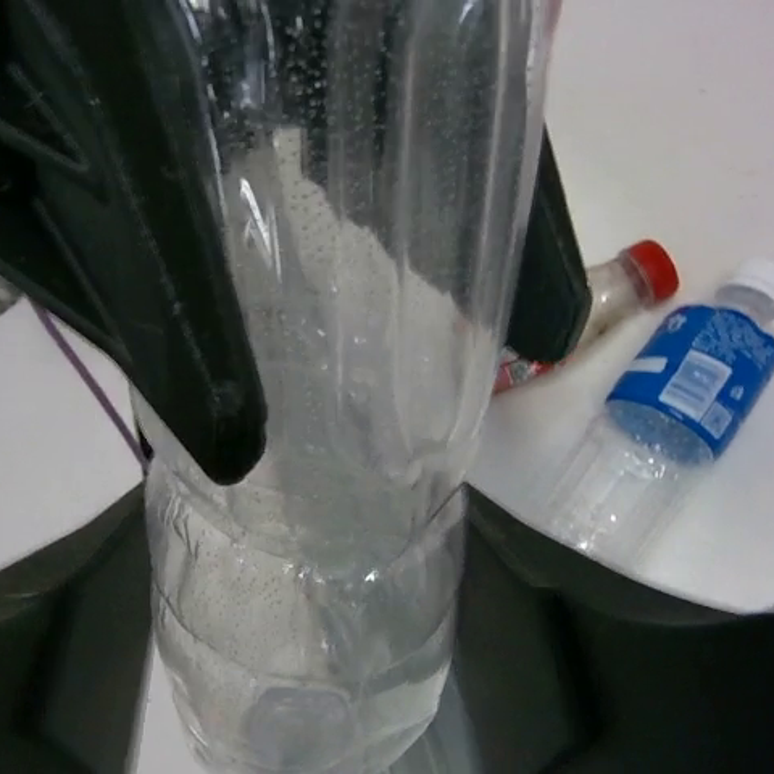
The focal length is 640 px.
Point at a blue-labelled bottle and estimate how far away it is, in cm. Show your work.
Position in the image: (682, 399)
Endpoints: (625, 373), (729, 443)
Apparent size = √((729 - 625)² + (443 - 373)²) = 125 px
True size ≈ 6.1 cm
Depth = focal length · true size / apparent size = 640 · 6.1 / 125 = 31.2 cm
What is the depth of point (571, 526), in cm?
37.4
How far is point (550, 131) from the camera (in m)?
0.503
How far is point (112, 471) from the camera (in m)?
0.581
